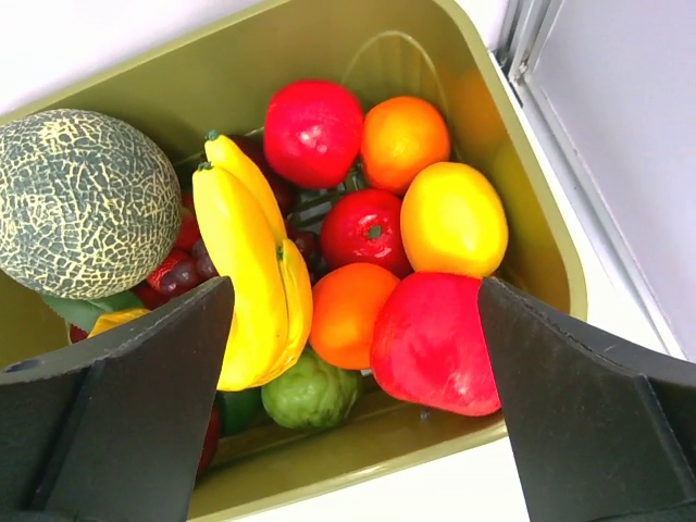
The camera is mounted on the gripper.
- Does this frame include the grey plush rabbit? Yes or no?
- No
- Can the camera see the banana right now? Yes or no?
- Yes
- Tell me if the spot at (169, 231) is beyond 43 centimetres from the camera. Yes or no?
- No
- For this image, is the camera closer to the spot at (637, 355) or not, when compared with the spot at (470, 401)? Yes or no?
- Yes
